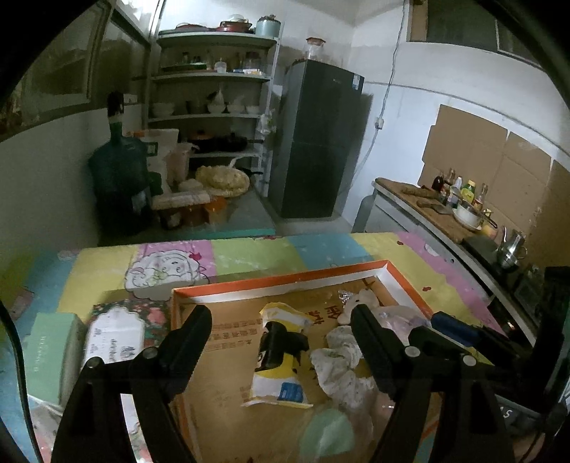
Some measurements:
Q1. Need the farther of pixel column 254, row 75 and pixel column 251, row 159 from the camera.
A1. I think pixel column 251, row 159.

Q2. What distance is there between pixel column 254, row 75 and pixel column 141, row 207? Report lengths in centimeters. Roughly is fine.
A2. ~138 centimetres

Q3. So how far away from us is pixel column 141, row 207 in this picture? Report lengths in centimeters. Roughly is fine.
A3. 74 centimetres, roughly.

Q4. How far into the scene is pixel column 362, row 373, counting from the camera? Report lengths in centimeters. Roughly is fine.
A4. I'd estimate 18 centimetres.

